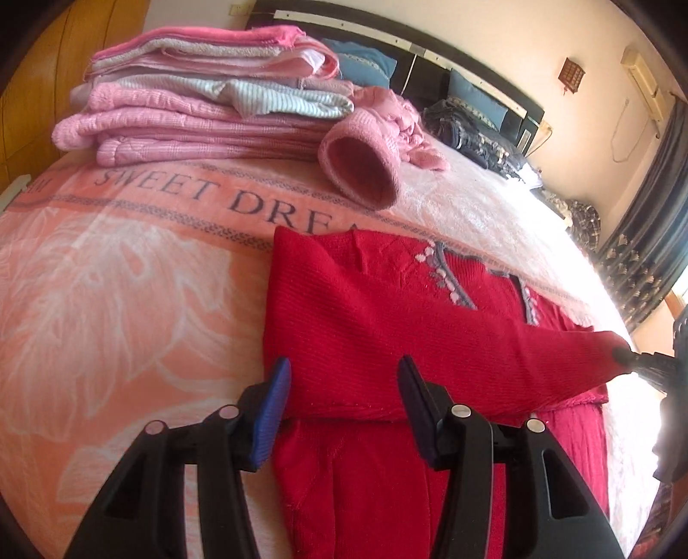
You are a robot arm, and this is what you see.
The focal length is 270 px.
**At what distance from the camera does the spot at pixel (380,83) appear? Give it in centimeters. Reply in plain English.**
Seen from the camera, the spot at pixel (380,83) lies at a depth of 96.9 cm.

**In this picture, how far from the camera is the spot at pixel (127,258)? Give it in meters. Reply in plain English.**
From the viewpoint of this photo, the spot at pixel (127,258) is 0.162 m away.

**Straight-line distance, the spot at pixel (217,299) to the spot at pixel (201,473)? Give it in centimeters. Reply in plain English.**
Taking depth into account, the spot at pixel (217,299) and the spot at pixel (201,473) are 14.2 cm apart.

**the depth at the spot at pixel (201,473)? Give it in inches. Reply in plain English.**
In this image, the depth of the spot at pixel (201,473) is roughly 1.9 in.

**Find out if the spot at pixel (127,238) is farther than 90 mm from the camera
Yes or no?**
Yes.

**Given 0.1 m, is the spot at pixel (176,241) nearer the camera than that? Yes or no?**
No.

